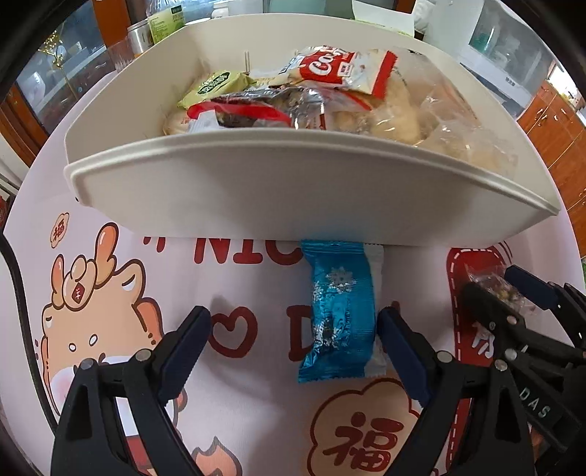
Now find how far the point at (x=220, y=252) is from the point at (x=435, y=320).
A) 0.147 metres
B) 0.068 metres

A

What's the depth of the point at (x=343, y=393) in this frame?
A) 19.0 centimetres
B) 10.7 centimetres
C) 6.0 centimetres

B

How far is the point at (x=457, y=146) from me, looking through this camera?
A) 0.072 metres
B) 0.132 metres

A

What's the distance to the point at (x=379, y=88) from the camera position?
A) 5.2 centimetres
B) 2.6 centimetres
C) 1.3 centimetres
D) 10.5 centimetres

D

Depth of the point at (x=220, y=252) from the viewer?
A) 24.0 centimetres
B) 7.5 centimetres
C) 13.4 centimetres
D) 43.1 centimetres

C

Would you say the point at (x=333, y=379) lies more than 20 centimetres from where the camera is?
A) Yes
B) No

B

